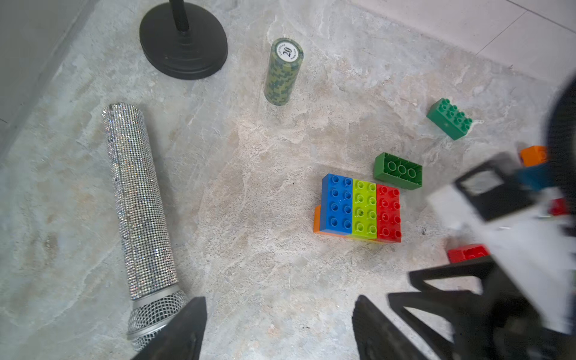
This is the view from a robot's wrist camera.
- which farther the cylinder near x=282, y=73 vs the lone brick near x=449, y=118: The lone brick.
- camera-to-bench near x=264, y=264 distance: 0.23 metres.
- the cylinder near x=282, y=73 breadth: 0.04 metres.
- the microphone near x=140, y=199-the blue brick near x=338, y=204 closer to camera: The microphone.
